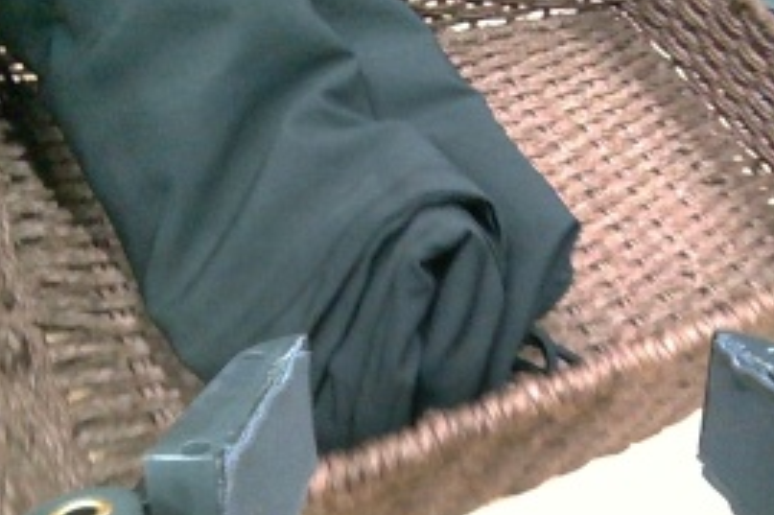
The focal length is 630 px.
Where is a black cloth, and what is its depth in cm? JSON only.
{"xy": [332, 205], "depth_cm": 20.7}
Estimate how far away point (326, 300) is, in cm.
19.2
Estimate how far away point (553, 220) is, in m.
0.193
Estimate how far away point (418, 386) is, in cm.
18.4
